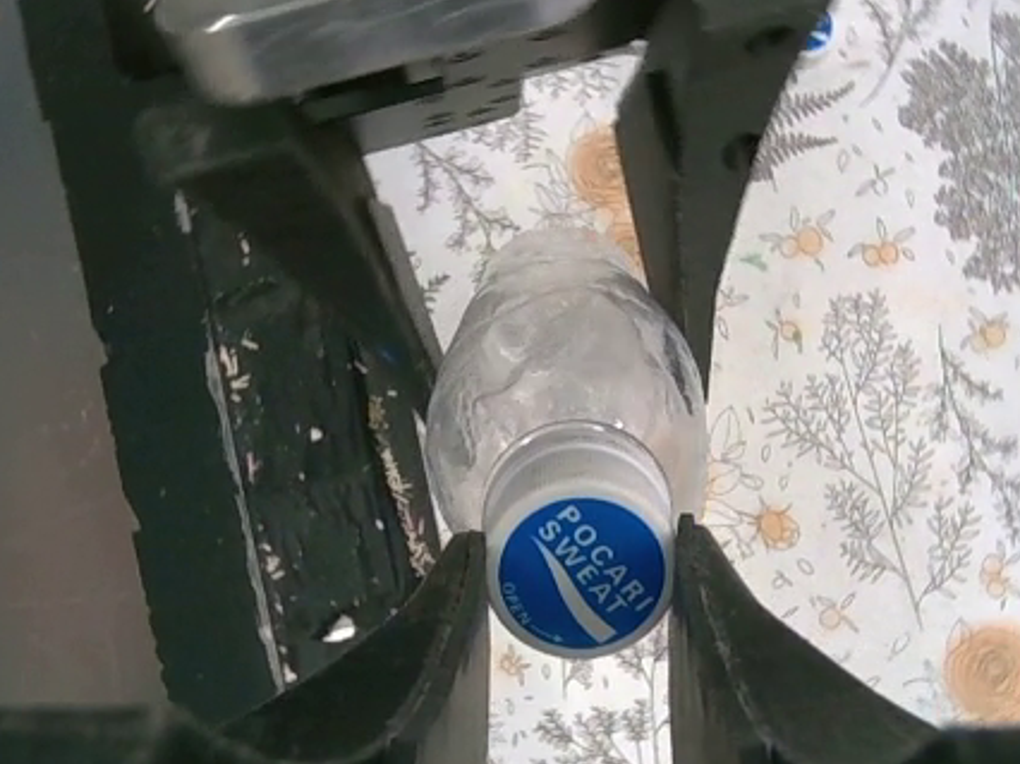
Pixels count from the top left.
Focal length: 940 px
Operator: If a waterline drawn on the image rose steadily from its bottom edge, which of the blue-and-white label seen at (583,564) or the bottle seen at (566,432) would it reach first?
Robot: The blue-and-white label
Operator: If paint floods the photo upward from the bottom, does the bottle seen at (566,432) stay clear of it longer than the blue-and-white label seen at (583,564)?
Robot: Yes
